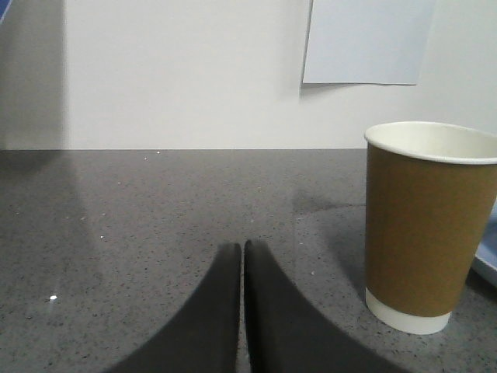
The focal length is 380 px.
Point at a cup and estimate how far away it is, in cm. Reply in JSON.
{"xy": [425, 225], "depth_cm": 23.1}
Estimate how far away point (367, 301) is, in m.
0.285
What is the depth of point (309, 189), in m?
0.501
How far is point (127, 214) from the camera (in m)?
0.425
